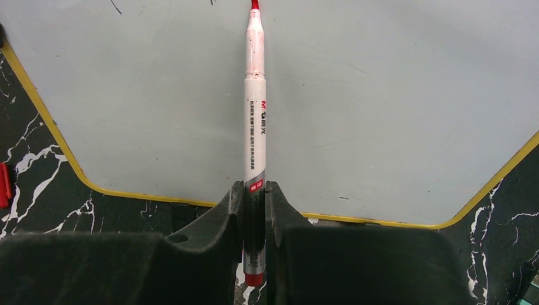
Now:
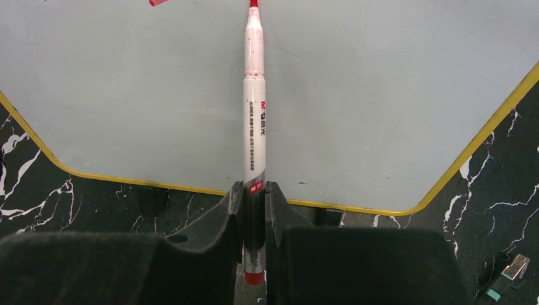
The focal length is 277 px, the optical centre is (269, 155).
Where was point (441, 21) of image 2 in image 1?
[507, 42]
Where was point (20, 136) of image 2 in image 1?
[36, 155]
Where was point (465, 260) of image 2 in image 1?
[494, 272]
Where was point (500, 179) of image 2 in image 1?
[519, 191]
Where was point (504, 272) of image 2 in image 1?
[533, 282]
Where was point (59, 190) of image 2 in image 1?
[78, 211]
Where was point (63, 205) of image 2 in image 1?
[82, 227]
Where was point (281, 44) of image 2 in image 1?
[352, 61]
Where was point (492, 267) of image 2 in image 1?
[520, 277]
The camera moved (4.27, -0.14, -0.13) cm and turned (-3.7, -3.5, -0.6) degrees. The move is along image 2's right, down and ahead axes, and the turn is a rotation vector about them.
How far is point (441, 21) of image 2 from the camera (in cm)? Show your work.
Same point in image 1: (507, 42)
Lens distortion: small
Corrected for the turn = (507, 42) rotated by (3.7, 3.5, 0.6) degrees = (547, 16)
Shift in x = 547 - 441 = 106 px
Pixels from centre = 547 - 269 = 278 px
Depth = (focal length * move right - pixels from centre * move ahead) / shift = (277 * 4.27 - 278 * (-0.13)) / 106 = (1182.79 - (-36.14)) / 106 = 1218.93 / 106 = 11.5 cm
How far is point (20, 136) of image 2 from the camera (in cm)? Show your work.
Same point in image 1: (36, 155)
Lens distortion: small
Corrected for the turn = (36, 155) rotated by (3.7, 3.5, 0.6) degrees = (63, 135)
Shift in x = 63 - 20 = 43 px
Pixels from centre = 63 - 269 = -206 px
Depth = (focal length * move right - pixels from centre * move ahead) / shift = (277 * 4.27 - (-206) * (-0.13)) / 43 = (1182.79 - 26.78) / 43 = 1156.01 / 43 = 26.9 cm
